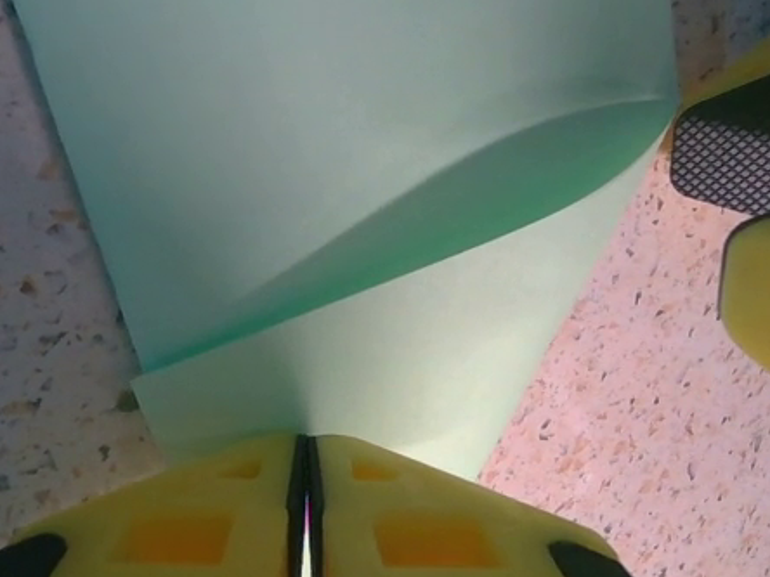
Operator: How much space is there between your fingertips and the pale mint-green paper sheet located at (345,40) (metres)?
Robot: about 0.058 metres
